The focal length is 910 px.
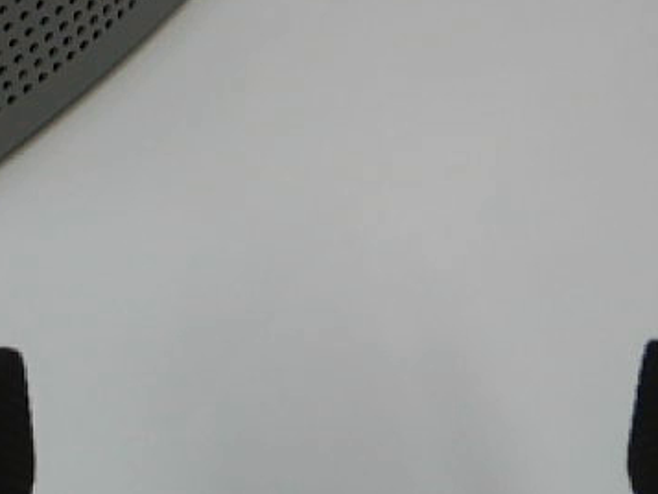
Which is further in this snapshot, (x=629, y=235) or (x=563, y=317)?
(x=629, y=235)

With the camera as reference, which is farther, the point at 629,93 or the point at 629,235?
the point at 629,93

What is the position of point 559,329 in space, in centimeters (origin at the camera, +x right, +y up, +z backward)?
(10.6, -3.8, -42.6)

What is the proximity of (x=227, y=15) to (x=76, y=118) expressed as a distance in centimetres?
12.0

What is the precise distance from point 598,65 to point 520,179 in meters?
0.107

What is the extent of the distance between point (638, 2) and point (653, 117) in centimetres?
10.3

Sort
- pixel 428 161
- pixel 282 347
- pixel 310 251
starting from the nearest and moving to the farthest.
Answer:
pixel 282 347 < pixel 310 251 < pixel 428 161

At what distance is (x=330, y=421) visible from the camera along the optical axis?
1.307 feet

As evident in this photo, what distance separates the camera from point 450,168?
1.591ft

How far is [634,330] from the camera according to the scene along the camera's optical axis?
425 millimetres

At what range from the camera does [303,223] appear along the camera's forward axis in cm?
46.3

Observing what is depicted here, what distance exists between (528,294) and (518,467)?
0.284 ft

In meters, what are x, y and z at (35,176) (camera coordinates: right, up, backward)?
(-0.155, 0.038, -0.482)

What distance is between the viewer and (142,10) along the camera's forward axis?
523 millimetres

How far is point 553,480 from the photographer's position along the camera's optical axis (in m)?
0.383

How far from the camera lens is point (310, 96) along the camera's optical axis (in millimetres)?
519

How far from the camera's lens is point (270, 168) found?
485 mm

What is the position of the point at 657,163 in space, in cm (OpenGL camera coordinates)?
(17.6, 4.5, -48.8)

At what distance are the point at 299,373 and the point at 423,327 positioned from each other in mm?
61

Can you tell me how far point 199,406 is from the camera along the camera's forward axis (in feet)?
1.321

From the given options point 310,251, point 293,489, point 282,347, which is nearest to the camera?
point 293,489

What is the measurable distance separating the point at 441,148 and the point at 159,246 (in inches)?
6.32

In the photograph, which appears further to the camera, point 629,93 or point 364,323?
point 629,93
